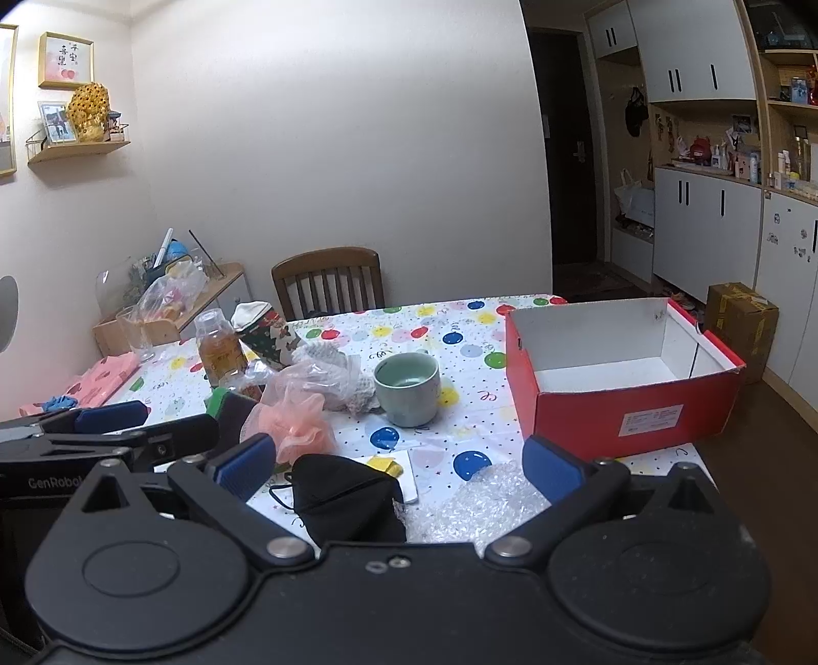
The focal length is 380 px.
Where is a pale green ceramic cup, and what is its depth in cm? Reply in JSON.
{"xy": [408, 389], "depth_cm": 46.4}
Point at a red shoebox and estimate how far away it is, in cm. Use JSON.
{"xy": [624, 404], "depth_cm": 34.3}
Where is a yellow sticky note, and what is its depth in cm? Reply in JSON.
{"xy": [385, 464], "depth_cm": 42.9}
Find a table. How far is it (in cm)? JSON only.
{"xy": [460, 328], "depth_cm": 74.3}
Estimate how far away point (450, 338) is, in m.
0.710
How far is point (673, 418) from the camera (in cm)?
35.0
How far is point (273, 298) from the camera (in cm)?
154.8
